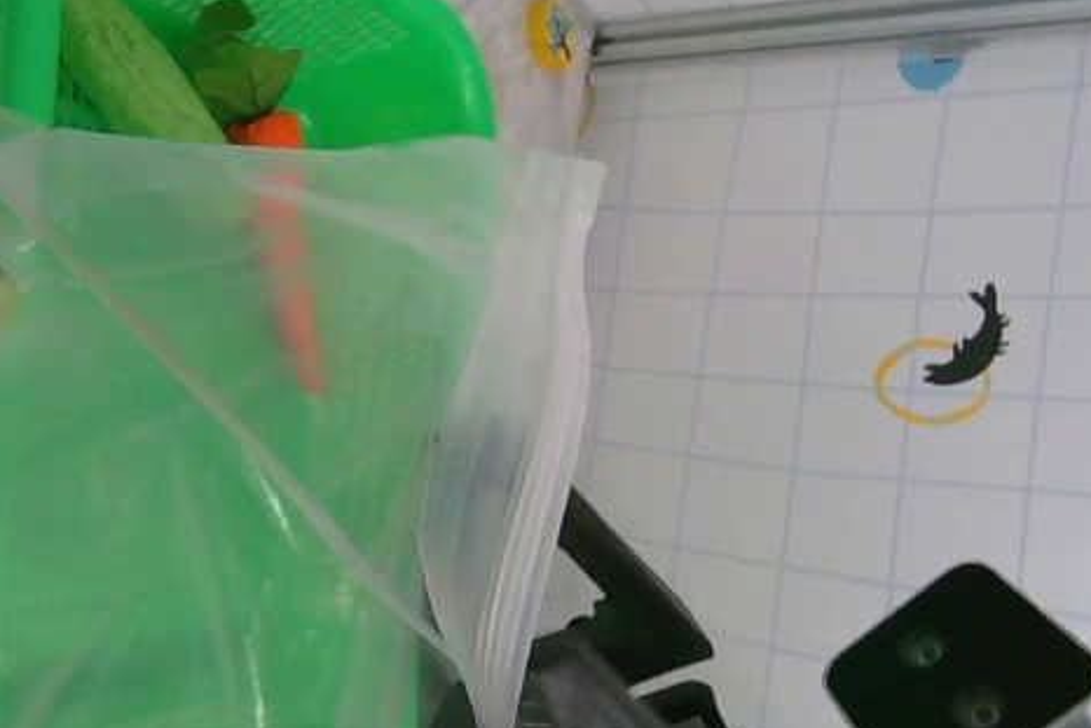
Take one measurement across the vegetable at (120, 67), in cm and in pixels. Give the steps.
Physical span: about 3.5 cm
Endpoints: (87, 92), (159, 39)
Apparent span = sqrt((159 - 87)^2 + (92 - 39)^2) = 89 px
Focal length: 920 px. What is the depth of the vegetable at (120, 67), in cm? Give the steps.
Depth = focal length * physical span / apparent span = 920 * 3.5 / 89 = 36.2 cm
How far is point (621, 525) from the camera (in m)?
0.797
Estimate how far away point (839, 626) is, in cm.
70.3
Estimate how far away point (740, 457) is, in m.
0.757
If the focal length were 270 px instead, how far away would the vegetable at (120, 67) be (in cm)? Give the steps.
Depth = focal length * physical span / apparent span = 270 * 3.5 / 89 = 10.6 cm
